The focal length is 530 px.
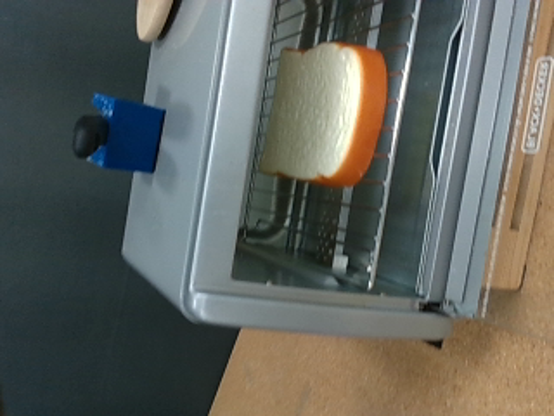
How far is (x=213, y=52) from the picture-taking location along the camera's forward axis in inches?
12.54

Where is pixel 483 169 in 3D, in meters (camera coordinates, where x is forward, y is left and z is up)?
(0.355, -0.132, 0.025)

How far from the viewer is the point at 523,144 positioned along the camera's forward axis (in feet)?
1.197

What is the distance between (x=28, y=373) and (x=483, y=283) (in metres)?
0.625

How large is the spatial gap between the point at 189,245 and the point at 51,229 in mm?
401

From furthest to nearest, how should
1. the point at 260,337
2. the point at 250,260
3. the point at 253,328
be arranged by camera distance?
the point at 260,337 > the point at 250,260 > the point at 253,328

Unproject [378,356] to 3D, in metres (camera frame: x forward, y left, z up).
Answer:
(0.531, -0.092, -0.149)

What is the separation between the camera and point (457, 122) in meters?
0.359

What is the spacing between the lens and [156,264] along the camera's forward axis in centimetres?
37.2

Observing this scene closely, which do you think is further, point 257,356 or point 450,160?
point 257,356

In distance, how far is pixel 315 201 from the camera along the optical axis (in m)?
0.510

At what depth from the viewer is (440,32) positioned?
39.4 centimetres

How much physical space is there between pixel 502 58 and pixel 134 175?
306 millimetres

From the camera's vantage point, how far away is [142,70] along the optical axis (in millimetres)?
614

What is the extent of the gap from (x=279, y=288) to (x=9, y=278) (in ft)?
1.551

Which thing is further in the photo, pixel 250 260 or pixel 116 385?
pixel 116 385

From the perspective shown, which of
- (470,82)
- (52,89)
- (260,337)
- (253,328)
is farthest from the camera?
(260,337)

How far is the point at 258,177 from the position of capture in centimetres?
54.1

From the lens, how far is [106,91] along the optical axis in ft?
1.994

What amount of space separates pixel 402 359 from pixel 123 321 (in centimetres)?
41.3

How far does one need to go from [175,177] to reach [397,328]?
0.580ft

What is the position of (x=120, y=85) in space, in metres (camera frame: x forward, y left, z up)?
(0.610, 0.190, 0.139)
